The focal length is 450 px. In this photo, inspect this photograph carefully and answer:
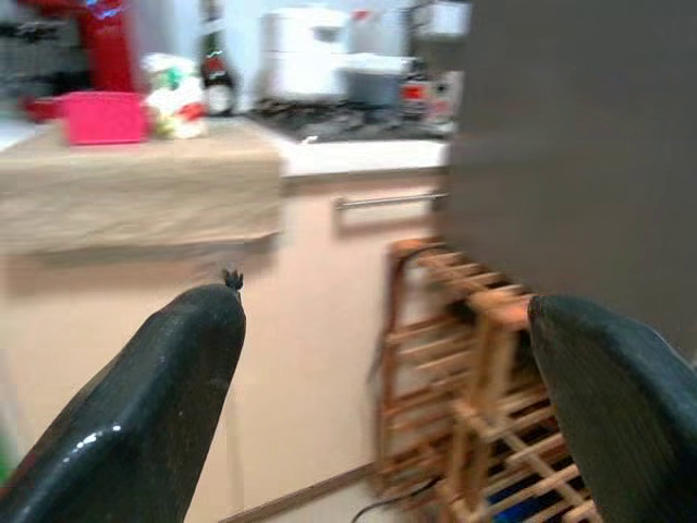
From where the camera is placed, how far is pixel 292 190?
62.0 centimetres

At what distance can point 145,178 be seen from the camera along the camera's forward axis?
513mm

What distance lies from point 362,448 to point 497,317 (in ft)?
1.87

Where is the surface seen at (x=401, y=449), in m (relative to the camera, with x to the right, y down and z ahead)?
(0.101, 0.387, 0.908)

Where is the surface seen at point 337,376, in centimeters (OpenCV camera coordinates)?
(-2.8, 21.8, 83.4)

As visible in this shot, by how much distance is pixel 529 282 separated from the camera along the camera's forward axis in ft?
1.87

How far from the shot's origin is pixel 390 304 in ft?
2.56

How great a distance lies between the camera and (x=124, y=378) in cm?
6.2

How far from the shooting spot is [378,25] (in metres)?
0.97

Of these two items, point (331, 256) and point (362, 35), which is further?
point (362, 35)

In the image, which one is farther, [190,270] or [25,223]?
[190,270]

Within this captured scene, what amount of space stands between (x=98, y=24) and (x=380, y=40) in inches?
22.10

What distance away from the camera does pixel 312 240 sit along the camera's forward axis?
0.67 m

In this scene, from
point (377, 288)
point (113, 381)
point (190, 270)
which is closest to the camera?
point (113, 381)

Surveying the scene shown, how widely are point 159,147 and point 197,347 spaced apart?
0.54 metres

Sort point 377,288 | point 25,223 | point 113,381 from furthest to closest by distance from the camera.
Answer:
point 377,288
point 25,223
point 113,381

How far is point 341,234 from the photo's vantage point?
695 millimetres

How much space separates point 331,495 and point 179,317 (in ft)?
3.40

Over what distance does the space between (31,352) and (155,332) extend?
2.069ft

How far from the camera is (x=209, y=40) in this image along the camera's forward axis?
87.4 centimetres

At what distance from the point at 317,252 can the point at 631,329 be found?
623 mm

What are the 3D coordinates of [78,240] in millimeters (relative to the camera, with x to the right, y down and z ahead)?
(-313, -23, 507)

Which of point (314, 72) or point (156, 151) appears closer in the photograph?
point (156, 151)
